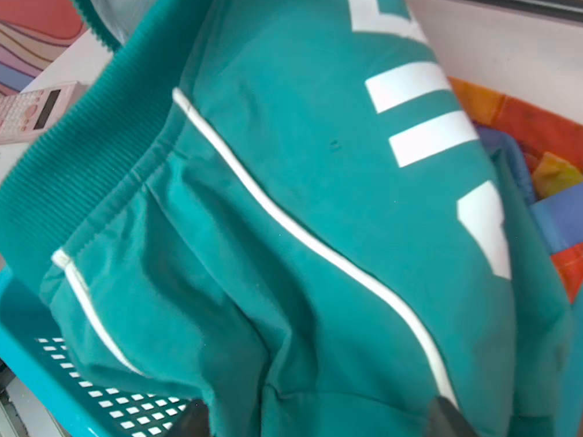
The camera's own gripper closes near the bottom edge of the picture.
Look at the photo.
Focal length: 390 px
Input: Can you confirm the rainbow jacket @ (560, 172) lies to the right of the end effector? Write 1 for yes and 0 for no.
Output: 1
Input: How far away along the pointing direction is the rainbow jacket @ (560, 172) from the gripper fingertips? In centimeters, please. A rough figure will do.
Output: 14 centimeters
